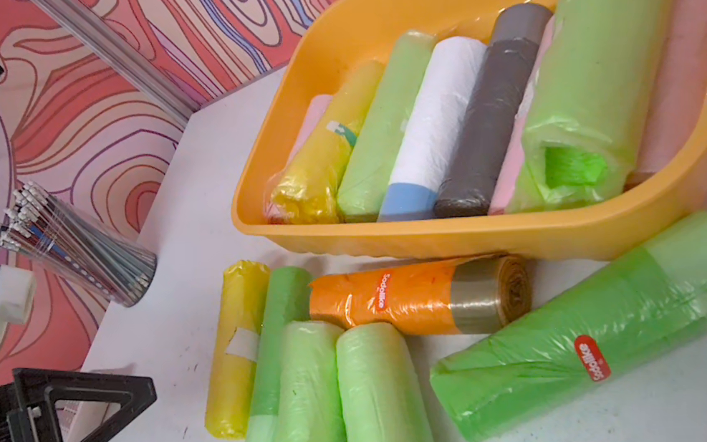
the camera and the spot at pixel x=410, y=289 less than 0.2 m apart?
Nope
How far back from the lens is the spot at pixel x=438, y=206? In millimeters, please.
337 mm
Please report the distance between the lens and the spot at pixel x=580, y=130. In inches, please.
9.1 in
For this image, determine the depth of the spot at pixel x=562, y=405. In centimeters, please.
26.3 cm
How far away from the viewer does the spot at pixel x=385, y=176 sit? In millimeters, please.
386 mm
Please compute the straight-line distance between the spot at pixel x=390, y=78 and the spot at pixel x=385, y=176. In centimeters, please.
8.4 cm
